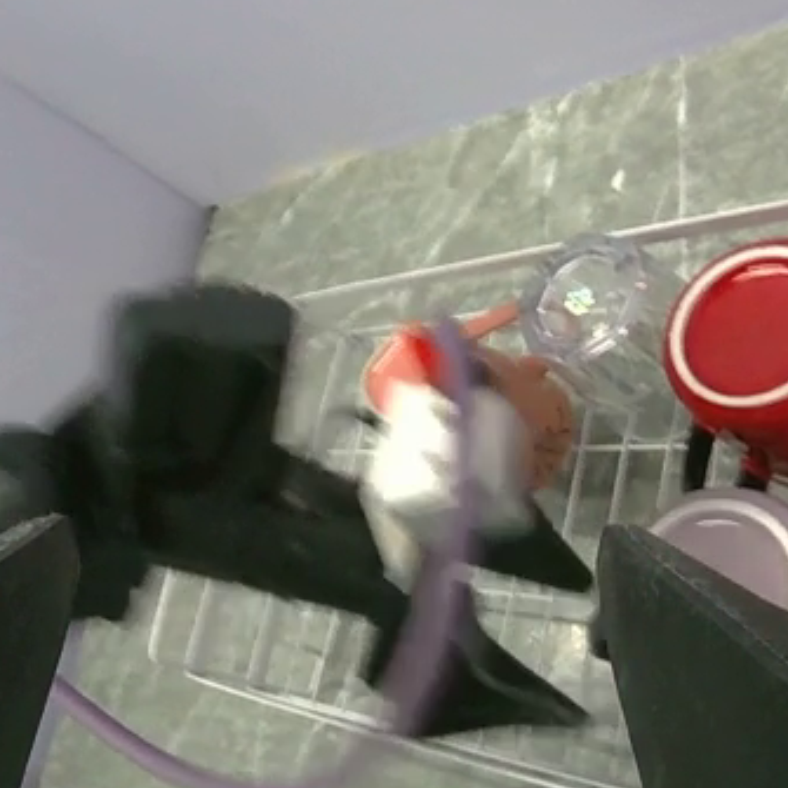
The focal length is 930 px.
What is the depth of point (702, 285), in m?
0.388
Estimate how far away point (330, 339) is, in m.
0.780
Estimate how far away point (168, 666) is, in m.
0.781
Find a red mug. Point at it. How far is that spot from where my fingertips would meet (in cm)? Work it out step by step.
Where the fingertips would meet: at (330, 543), depth ≈ 14.9 cm
Red mug: at (772, 325), depth ≈ 36.2 cm
Forward = object depth - fingertip depth = 36.2 - 14.9 = 21.3 cm
Right of the fingertips ≈ 16.6 cm
Down from the fingertips ≈ -5.9 cm
Straight-line distance = √(forward² + right² + down²) = √(21.3² + 16.6² + (-5.9)²) = 27.6 cm
